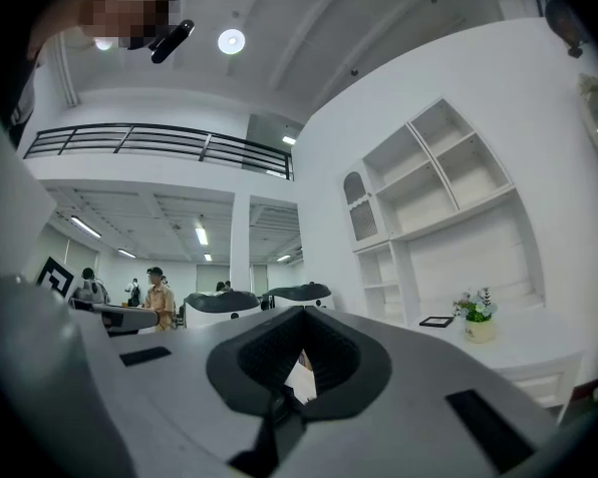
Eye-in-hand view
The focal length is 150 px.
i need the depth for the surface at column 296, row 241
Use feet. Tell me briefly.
16.5 feet or so.
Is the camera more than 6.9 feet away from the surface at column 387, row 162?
Nope.
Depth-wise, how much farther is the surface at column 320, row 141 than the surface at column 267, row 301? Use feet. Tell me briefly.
Just about 1.8 feet.
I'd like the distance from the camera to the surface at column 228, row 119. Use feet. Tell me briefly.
About 9.0 feet from the camera.
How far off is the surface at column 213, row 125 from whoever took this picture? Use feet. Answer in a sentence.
It's 8.2 feet away.
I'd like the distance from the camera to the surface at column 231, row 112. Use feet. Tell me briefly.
Depth: 9.3 feet.
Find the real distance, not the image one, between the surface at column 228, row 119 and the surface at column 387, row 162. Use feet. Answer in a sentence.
I get 11.9 feet.
